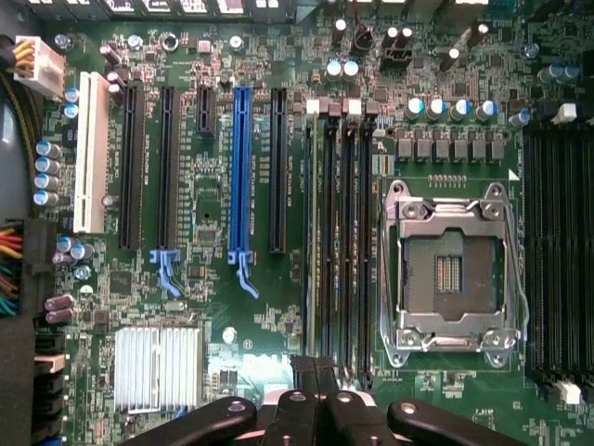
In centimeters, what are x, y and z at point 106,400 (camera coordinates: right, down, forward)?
(-10.5, 9.6, 20.0)

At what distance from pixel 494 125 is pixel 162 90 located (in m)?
0.187

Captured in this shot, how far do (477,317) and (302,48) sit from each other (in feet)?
0.590

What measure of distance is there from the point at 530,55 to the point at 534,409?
201 mm

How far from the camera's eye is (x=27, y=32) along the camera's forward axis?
0.203 metres

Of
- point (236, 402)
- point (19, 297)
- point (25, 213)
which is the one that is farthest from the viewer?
point (25, 213)

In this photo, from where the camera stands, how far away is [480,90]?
20.9 centimetres

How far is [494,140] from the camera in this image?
0.207 m

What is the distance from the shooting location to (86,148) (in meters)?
0.193

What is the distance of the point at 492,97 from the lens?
0.685 feet

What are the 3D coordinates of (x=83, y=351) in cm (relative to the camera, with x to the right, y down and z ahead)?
(-11.8, 6.9, 20.1)

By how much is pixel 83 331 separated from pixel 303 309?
0.403ft

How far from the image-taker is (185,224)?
205 millimetres

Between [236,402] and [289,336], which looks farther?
[289,336]

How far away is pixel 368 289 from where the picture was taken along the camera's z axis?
0.201 m

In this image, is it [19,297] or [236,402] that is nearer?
[236,402]

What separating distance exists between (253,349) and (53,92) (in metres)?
0.180

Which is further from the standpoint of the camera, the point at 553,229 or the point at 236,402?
the point at 553,229

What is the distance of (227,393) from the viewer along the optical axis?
20.1cm

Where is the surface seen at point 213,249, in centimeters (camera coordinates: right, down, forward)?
(-4.6, 1.2, 20.4)

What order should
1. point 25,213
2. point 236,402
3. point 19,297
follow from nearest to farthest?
point 236,402 → point 19,297 → point 25,213

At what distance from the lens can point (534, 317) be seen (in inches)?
7.81
